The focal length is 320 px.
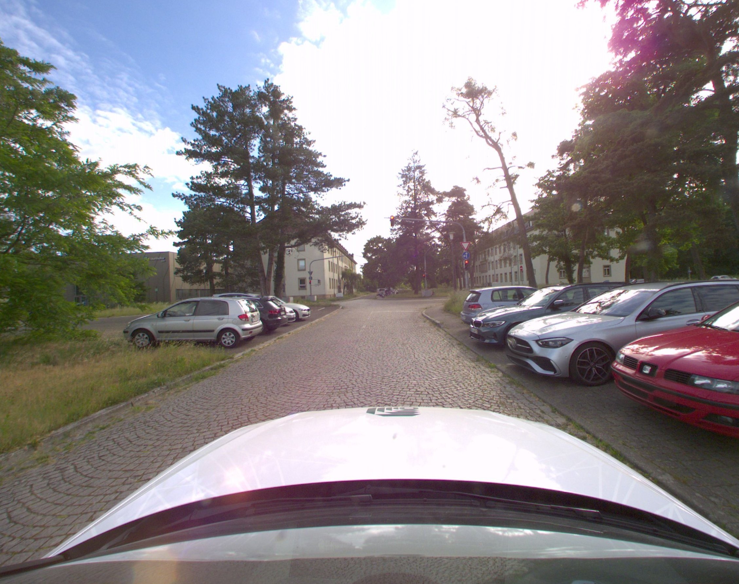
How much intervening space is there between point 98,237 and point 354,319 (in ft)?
35.7

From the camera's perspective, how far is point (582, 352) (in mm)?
4667

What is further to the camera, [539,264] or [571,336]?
[539,264]

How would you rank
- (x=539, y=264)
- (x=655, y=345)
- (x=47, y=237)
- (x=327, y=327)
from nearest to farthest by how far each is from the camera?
1. (x=655, y=345)
2. (x=47, y=237)
3. (x=327, y=327)
4. (x=539, y=264)

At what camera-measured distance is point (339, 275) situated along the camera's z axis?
7777 centimetres

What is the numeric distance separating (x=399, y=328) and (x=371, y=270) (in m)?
55.1

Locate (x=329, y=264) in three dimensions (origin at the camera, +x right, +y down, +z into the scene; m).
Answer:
(-7.82, -5.52, 64.67)

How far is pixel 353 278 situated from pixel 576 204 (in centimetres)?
6655

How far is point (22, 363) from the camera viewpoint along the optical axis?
25.4 ft

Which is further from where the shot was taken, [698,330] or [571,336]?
[571,336]

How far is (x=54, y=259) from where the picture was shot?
8834mm

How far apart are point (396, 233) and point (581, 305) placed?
4970 cm

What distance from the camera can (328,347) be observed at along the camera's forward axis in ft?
29.1

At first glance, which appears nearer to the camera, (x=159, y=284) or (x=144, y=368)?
(x=144, y=368)

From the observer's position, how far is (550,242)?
1282 inches

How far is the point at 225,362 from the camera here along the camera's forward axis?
789 centimetres

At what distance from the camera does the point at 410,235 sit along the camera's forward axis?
2073 inches

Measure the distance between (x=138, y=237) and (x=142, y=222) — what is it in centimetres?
54

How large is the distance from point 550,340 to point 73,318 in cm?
1053

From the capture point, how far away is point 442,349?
26.2 feet

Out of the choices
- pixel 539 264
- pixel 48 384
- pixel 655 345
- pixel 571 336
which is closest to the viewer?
pixel 655 345

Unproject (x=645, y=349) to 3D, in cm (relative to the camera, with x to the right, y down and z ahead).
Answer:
(310, 64, 338)

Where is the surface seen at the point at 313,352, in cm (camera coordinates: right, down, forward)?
(-139, 151, 817)
